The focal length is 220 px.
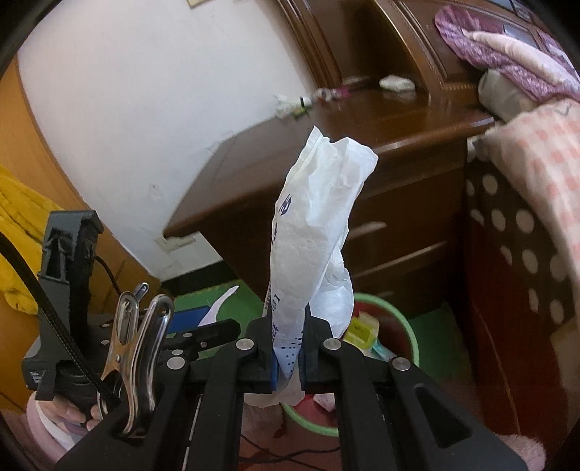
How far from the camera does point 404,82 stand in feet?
0.998

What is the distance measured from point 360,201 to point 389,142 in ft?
0.300

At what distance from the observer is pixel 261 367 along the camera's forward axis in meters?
0.073

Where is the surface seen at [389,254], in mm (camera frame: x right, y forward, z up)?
(162, 341, -18)

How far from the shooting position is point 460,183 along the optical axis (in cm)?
24.8

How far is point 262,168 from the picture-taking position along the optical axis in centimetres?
25.0

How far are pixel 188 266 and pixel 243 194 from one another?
773mm

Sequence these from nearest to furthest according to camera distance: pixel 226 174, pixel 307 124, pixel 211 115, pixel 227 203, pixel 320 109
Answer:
pixel 227 203, pixel 226 174, pixel 307 124, pixel 320 109, pixel 211 115

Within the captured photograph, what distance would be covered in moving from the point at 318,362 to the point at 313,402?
0.440 m

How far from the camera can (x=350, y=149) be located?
0.091 meters

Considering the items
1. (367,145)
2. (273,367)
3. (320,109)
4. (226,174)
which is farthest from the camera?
(320,109)

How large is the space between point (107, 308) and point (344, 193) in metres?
0.918

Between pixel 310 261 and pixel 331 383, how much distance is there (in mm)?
47

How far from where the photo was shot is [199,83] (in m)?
0.429

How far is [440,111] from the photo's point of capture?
20.5 cm

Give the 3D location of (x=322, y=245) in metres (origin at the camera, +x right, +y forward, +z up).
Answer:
(0.012, 0.083, -0.001)

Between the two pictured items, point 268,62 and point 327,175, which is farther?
point 268,62

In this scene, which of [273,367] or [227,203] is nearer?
[273,367]

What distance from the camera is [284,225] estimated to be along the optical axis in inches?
3.63

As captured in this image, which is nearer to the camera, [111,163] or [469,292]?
[469,292]

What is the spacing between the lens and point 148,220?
2.314ft

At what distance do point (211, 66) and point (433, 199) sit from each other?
571 millimetres

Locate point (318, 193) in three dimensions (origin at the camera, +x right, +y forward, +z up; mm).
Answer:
(11, 89, 20)
